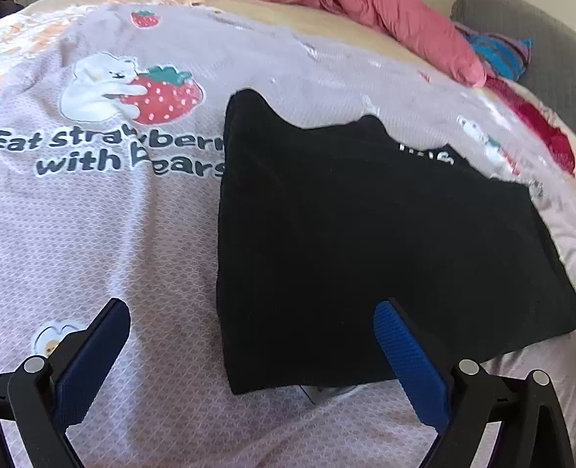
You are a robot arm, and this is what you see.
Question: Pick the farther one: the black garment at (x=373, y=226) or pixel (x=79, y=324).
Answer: the black garment at (x=373, y=226)

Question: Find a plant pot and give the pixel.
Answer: The camera can't see the plant pot from here.

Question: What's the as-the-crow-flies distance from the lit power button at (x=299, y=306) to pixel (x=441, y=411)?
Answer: I'd need a view that shows the lit power button, and this one doesn't.

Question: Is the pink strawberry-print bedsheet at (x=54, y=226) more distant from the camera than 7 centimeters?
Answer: yes

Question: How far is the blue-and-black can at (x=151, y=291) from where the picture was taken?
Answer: I don't see the blue-and-black can anywhere in the frame.

